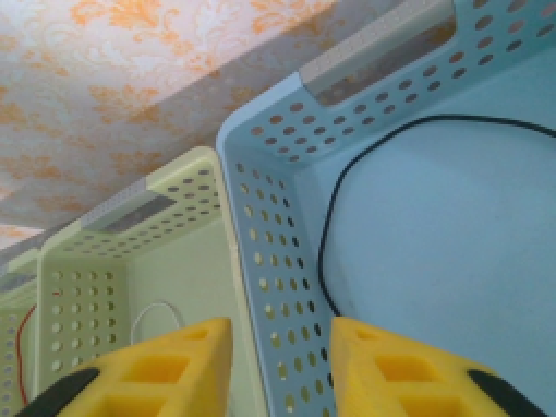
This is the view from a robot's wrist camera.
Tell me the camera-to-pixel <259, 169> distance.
roughly 232 millimetres

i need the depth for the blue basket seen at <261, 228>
roughly 207 millimetres

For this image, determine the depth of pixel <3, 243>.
roughly 506 millimetres

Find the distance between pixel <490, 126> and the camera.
roughly 205 millimetres

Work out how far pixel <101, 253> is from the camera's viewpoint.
roughly 316 millimetres

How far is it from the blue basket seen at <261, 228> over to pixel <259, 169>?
roughly 45 millimetres

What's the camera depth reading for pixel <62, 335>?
roughly 281 millimetres

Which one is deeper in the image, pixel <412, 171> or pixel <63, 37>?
pixel <412, 171>

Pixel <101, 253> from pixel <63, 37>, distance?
roughly 195 millimetres

